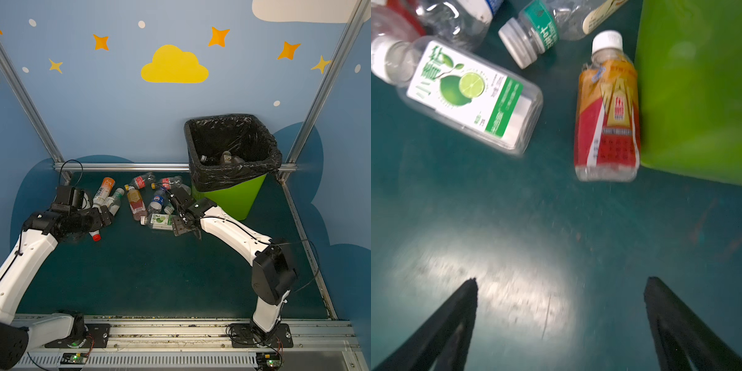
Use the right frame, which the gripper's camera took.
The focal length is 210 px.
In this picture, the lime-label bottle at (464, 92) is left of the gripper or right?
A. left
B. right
A
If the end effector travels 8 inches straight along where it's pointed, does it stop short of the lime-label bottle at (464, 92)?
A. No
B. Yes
A
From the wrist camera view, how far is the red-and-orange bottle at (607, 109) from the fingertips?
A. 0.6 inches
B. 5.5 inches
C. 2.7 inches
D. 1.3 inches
B
